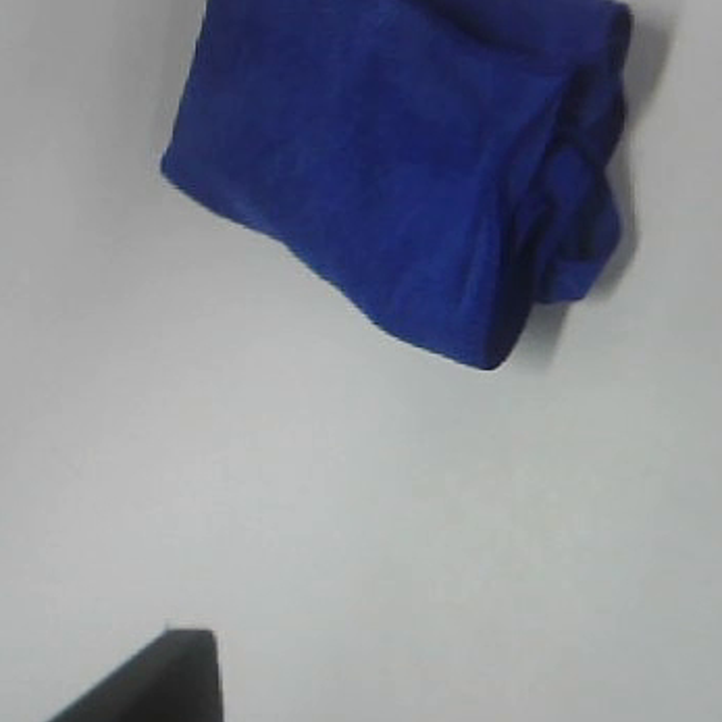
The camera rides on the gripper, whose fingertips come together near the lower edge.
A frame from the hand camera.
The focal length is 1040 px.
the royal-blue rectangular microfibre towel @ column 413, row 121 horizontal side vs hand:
left
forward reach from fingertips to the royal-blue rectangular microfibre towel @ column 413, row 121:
0.267 m
